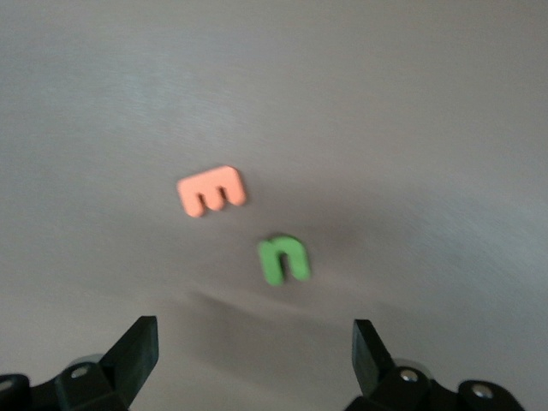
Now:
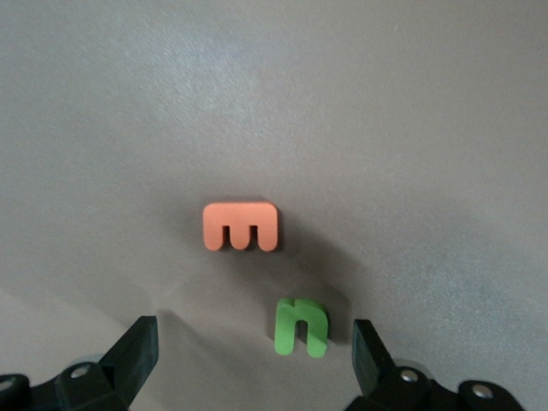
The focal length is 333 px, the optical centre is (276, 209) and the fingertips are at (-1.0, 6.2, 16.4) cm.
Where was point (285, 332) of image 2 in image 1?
[271, 265]
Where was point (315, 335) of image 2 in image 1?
[297, 262]
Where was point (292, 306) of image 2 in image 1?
[271, 244]
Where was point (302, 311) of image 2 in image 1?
[280, 246]
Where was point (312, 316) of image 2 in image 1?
[290, 248]
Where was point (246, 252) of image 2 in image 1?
[222, 211]
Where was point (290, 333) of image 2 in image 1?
[276, 265]
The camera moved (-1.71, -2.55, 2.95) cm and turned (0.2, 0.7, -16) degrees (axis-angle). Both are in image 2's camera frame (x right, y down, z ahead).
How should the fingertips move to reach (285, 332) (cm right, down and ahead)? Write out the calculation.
In image 1: (271, 265)
Lens distortion: small
With the camera's turn undone = (271, 265) rotated by (-0.2, -0.7, 16) degrees = (252, 262)
Shift in y = 262 - 332 = -70 px
Pixels from centre = 262 - 209 = 53 px
Depth = (focal length × move down - pixels from centre × move ahead) / shift = (333 × (-2.55) - 53 × 2.95) / (-70) = (-849.15 - 156.35) / (-70) = -1005.5 / (-70) = 14.4 cm
Right of the camera = (x - centre x) × depth / focal length = (285 - 276) × 14.4 / 333 = 0.4 cm
Down from the camera = (y - centre y) × depth / focal length = (332 - 209) × 14.4 / 333 = 5.3 cm
From the fingertips = (right, down, depth) - fingertips = (0.4, 5.3, 14.4) - (-1.0, 6.2, 16.4) = (1.4, -0.9, -2.0) cm
Is that point where the fingertips would close? maybe
